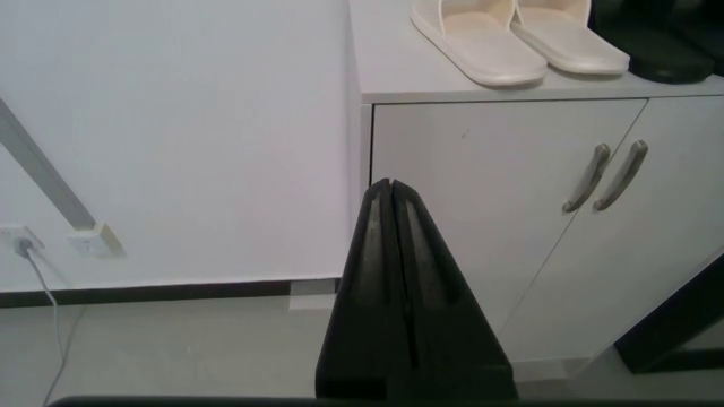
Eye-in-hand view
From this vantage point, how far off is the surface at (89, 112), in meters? 0.532 m
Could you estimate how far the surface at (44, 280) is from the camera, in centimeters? 80.1 cm
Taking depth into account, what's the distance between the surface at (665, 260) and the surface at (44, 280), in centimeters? 113.6 cm
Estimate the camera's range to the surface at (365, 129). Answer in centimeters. 27.5 cm
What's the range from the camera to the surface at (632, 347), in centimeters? 78.4 cm
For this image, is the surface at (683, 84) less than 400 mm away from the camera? Yes
